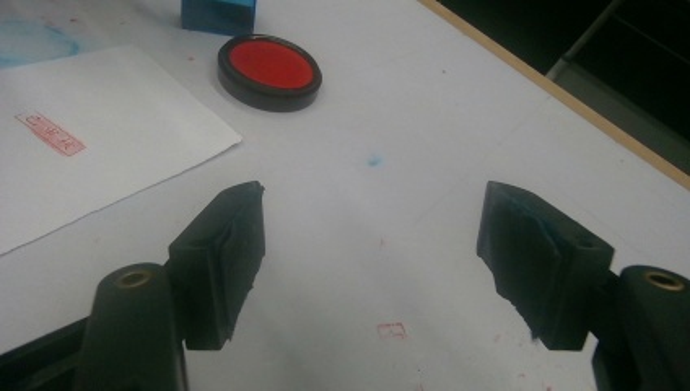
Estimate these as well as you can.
which one closer to camera, the surface at (471, 170) or the surface at (132, 108)? the surface at (132, 108)
If you measured from the camera, how much farther would the surface at (150, 105) be than the sheet located at (100, 171) (cm)? Roughly is fine. 3 cm
Is the surface at (461, 320) more than 40 cm from where the picture was taken? no
Tell me the distance from the viewpoint to the surface at (347, 282). In cm, please. Roughly is fine. 17 cm
please estimate depth for the surface at (497, 339)
In cm, please. Roughly is fine. 17 cm
